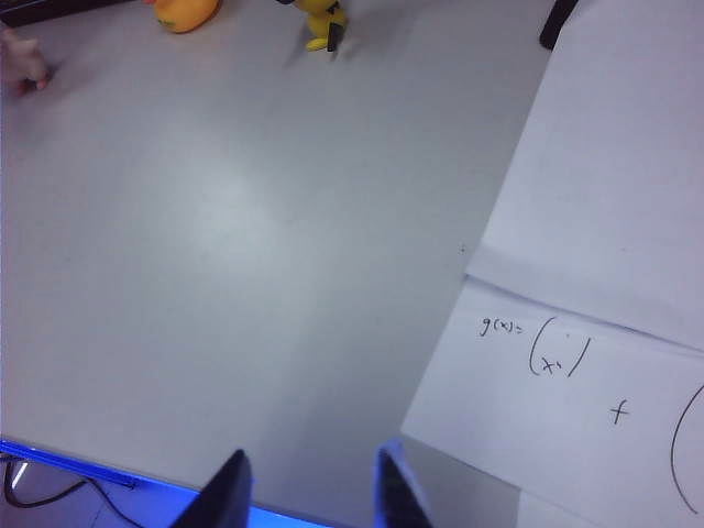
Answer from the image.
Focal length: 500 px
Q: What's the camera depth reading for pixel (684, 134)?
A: 7.8 in
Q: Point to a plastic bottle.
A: This photo doesn't show any plastic bottle.
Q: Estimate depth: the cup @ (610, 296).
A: I don't see the cup anywhere in the frame.
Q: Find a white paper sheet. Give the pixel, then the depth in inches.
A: (594, 329), 6.6 in
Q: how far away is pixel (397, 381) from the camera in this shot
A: 6.9 in
